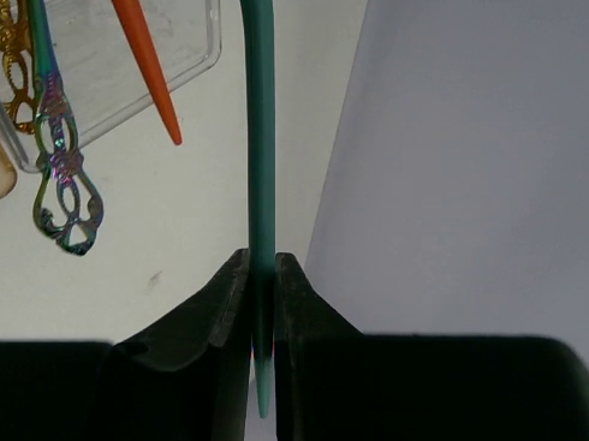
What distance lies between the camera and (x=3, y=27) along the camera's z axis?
12.0cm

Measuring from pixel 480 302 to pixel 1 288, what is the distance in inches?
20.51

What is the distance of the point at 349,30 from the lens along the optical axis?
15.63 inches

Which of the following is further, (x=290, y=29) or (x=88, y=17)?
(x=290, y=29)

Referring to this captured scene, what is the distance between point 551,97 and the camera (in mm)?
380

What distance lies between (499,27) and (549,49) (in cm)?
4.2

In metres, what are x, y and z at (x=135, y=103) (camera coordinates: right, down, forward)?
(-0.083, -0.061, 0.239)

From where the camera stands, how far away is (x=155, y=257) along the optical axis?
348 millimetres

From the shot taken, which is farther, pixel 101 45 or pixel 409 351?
pixel 101 45

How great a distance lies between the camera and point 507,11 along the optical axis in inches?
14.18

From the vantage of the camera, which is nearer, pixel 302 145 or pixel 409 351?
pixel 409 351

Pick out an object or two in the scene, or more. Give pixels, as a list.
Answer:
- clear container (185, 24)
- orange utensil (131, 30)

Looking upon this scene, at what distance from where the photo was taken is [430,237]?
571 millimetres

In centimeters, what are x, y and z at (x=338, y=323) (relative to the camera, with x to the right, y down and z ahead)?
(0.8, 1.9, 8.7)

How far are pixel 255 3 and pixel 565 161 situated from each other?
40.0 cm

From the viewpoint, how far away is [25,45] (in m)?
0.123

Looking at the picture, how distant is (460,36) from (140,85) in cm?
28.7

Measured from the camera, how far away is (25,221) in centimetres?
22.4
